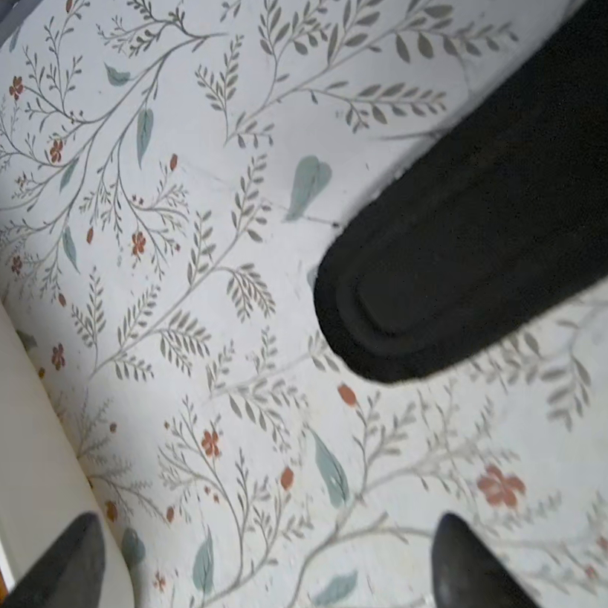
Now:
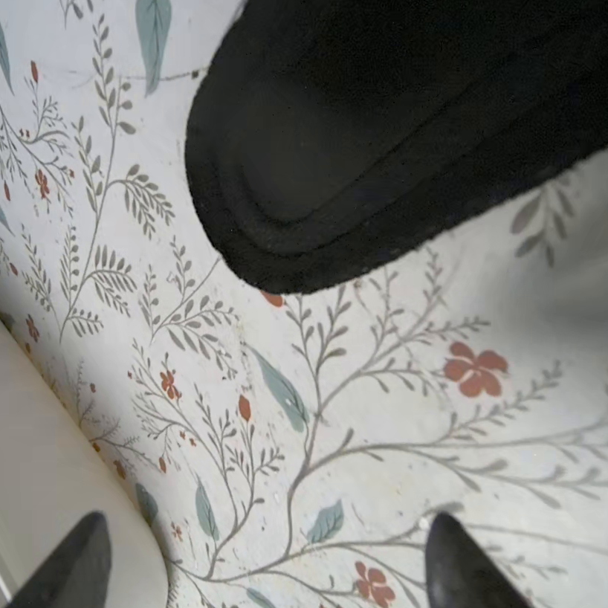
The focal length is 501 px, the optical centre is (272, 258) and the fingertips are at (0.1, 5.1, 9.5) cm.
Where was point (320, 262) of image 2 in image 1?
[408, 364]
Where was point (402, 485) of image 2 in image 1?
[419, 565]
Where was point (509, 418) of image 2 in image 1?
[518, 525]
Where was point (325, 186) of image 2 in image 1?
[422, 310]
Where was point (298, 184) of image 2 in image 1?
[402, 307]
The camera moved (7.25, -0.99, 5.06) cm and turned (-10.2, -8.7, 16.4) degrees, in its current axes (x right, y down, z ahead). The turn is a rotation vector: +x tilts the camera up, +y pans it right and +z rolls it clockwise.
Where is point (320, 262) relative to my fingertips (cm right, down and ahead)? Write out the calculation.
In image 1: (408, 364)
Lens distortion: small
Without the rotation = (408, 364) rotated by (10.2, 8.7, -16.4) degrees = (503, 222)
Disparity in x = 503 - 320 = 183 px
Pixels from centre = 503 - 272 = 231 px
Depth = (focal length * move right - pixels from centre * move ahead) / disparity = (501 * 7.25 - 231 * 5.06) / 183 = (3632.25 - 1168.86) / 183 = 2463.39 / 183 = 13.5 cm
Right of the camera = (x - centre x) * depth / focal length = (320 - 272) * 13.5 / 501 = 1.3 cm
Down from the camera = (y - centre y) * depth / focal length = (262 - 258) * 13.5 / 501 = 0.1 cm
Offset = (right, down, depth) - fingertips = (1.3, 0.1, 13.5) - (0.1, 5.1, 9.5) = (1.2, -5.0, 4.0) cm
Would closing now pinch that exact spot? no
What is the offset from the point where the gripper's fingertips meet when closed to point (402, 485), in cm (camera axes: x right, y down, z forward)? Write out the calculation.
In image 1: (419, 565)
Lens distortion: small
Without the rotation = (419, 565) rotated by (10.2, 8.7, -16.4) degrees = (559, 408)
Disparity in x = 559 - 402 = 157 px
Pixels from centre = 559 - 272 = 287 px
Depth = (focal length * move right - pixels from centre * move ahead) / disparity = (501 * 7.25 - 287 * 5.06) / 157 = (3632.25 - 1452.22) / 157 = 2180.03 / 157 = 13.9 cm
Right of the camera ≈ 3.6 cm
Down from the camera ≈ 5.9 cm
Offset = (right, down, depth) - fingertips = (3.6, 5.9, 13.9) - (0.1, 5.1, 9.5) = (3.5, 0.8, 4.4) cm
Would closing now pinch that exact spot? no
